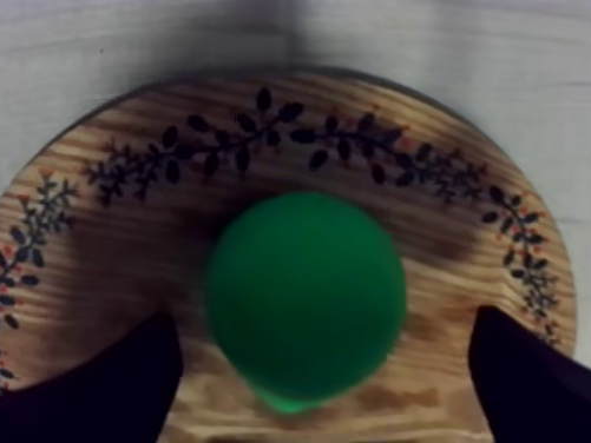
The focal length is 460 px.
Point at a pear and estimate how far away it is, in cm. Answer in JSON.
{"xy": [306, 295], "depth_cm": 12.3}
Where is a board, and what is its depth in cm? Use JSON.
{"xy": [87, 236], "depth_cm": 14.4}
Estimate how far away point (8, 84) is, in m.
0.12
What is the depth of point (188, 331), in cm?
17.0
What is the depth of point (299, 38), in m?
0.14
